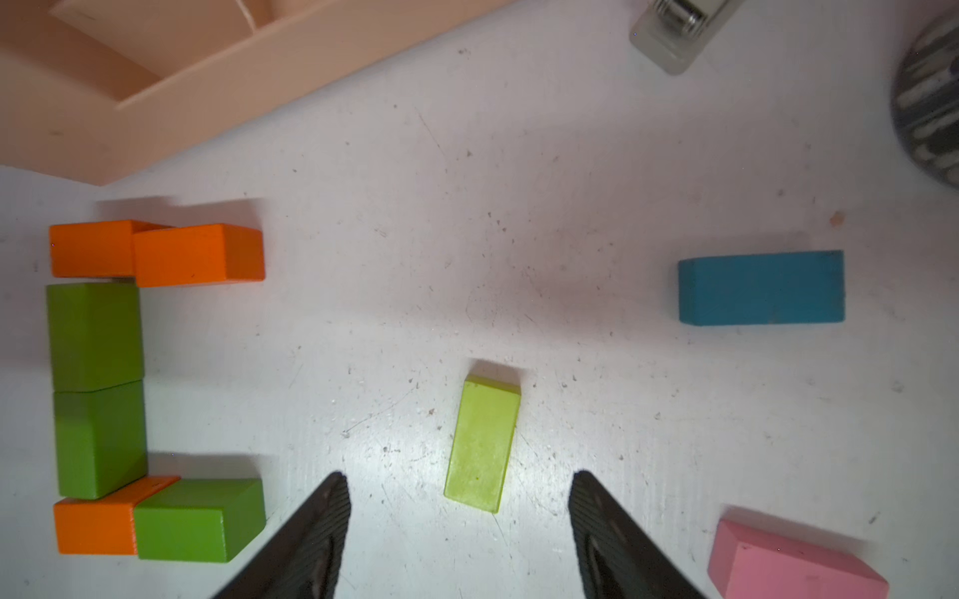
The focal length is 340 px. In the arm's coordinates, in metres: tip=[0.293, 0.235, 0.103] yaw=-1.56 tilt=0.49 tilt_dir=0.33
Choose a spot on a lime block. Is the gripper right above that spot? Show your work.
Lime block: pixel (483, 446)
Going straight down, the gripper lands at: (492, 405)
Error right in the picture ~ -0.004 m
Error up in the picture ~ -0.021 m
Picture right, in the arm's axes = (cos(yaw), sin(yaw)) = (cos(-1.56), sin(-1.56)) = (0.011, -1.000)
Picture up, in the arm's axes = (-sin(yaw), cos(yaw)) = (1.000, 0.011)
Move = error right * picture right + error up * picture up = -0.004 * (0.011, -1.000) + (-0.021) * (1.000, 0.011) = (-0.021, 0.004) m
New position = tip + move = (0.293, 0.235) + (-0.021, 0.004) = (0.272, 0.239) m
Distance to move = sqrt((-0.021)**2 + 0.004**2) = 0.021 m
Lined up (within 0.02 m)? 0.021 >= 0.02, so no
